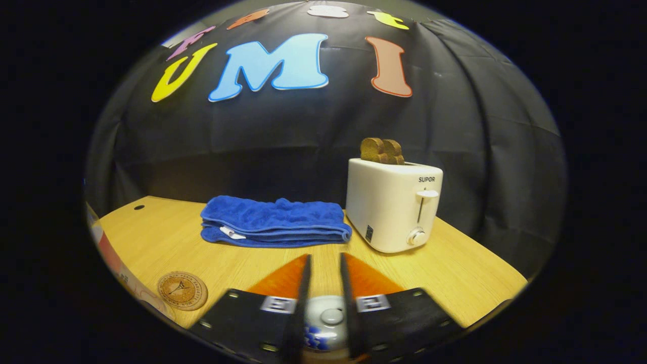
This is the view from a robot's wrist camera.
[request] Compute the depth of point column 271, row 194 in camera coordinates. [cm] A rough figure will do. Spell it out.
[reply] forty-two centimetres
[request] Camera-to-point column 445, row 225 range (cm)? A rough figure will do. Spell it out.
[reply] thirty-one centimetres
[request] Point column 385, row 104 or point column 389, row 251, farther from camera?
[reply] point column 385, row 104
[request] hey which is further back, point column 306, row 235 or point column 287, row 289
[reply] point column 306, row 235
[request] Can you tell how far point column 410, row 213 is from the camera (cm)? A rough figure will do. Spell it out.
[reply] twenty-one centimetres
